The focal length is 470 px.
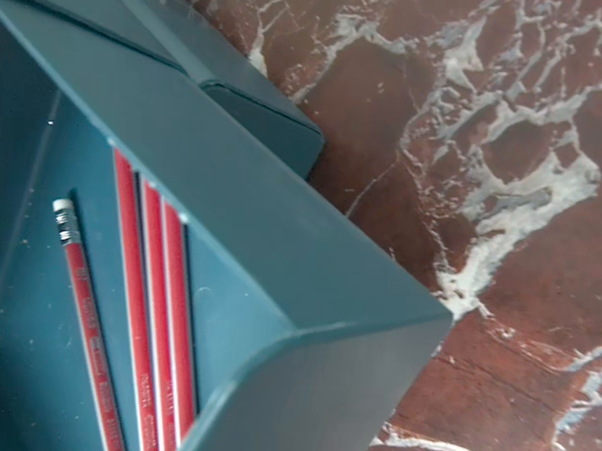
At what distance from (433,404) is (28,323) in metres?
0.21

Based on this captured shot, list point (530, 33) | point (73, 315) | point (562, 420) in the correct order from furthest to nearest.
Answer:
1. point (73, 315)
2. point (530, 33)
3. point (562, 420)

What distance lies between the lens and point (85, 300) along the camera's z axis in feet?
0.74

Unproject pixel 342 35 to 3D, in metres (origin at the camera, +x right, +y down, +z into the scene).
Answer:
(0.022, -0.085, 0.243)

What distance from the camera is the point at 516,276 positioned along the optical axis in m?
0.17

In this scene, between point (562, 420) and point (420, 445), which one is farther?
point (420, 445)

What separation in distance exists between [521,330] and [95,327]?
0.18m

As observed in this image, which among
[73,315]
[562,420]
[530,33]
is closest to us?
[562,420]

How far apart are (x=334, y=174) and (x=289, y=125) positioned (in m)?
0.03

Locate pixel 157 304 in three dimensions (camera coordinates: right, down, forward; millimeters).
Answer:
(-54, 30, 191)

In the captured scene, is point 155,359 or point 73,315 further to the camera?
point 73,315

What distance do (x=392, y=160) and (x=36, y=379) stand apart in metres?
0.20

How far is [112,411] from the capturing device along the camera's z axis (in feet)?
0.69

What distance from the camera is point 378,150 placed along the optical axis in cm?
22.1

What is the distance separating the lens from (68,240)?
0.23 metres

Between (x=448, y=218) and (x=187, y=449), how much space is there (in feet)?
0.50

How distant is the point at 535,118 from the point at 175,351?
0.16 metres

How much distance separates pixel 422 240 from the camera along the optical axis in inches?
7.87

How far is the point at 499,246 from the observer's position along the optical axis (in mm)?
177

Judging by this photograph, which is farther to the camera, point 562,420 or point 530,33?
point 530,33

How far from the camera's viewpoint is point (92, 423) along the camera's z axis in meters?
0.22

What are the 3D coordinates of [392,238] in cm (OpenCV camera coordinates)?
(4.2, 0.6, 21.0)

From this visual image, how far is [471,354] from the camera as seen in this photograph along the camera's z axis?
0.18 m
